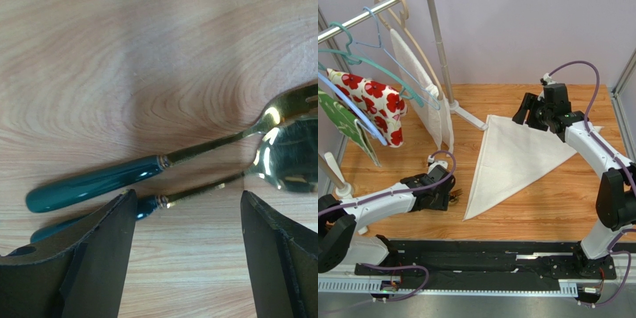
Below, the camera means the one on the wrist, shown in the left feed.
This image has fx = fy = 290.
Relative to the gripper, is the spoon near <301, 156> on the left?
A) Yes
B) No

B

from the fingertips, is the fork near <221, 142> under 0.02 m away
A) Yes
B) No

B

